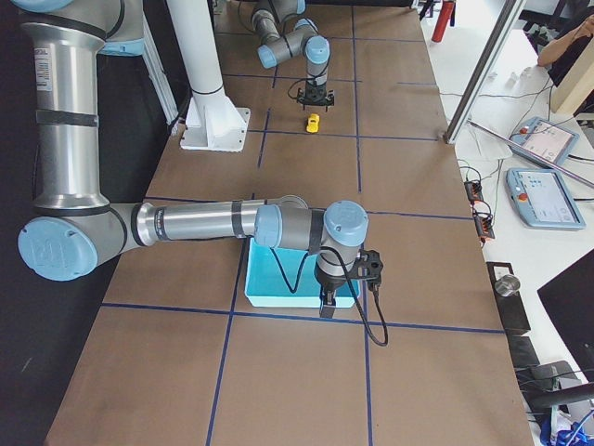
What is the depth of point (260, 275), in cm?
108.9
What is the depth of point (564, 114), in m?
1.704
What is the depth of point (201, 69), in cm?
119.9
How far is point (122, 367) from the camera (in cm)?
93.8
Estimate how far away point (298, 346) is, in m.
0.971
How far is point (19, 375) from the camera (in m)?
0.859
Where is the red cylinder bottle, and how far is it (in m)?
(442, 22), 2.021 m
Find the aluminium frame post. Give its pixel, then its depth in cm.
(510, 14), 101.8 cm
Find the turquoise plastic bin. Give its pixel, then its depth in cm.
(276, 278), 107.3 cm
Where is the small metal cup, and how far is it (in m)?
(507, 284), 1.087 m
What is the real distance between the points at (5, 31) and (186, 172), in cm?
69.4
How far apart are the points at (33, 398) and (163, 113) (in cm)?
105.0
